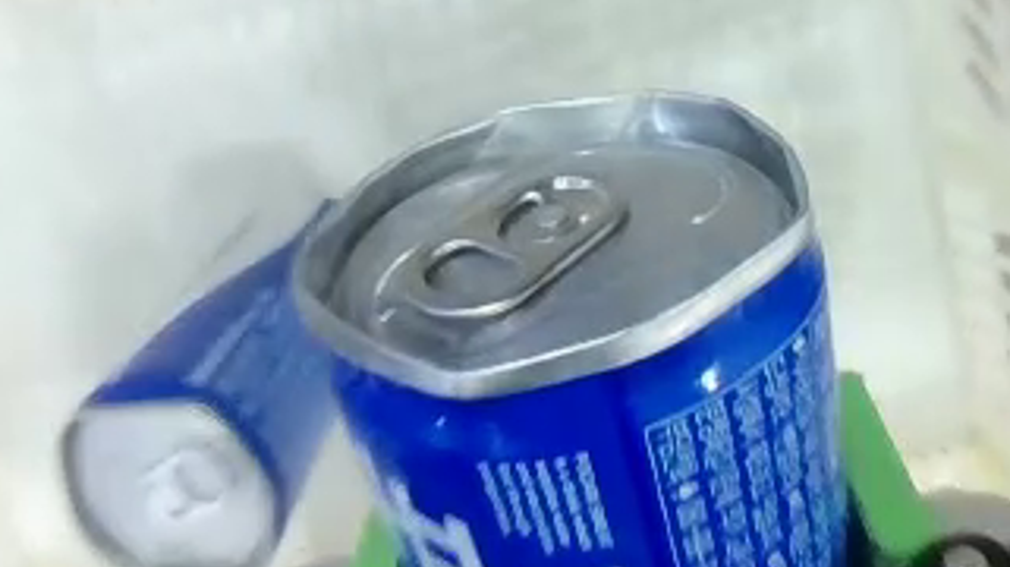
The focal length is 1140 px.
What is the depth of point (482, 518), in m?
0.100
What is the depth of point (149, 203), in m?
0.346
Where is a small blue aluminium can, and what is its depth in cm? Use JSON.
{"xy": [567, 300], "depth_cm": 9.9}
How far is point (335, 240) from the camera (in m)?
0.110
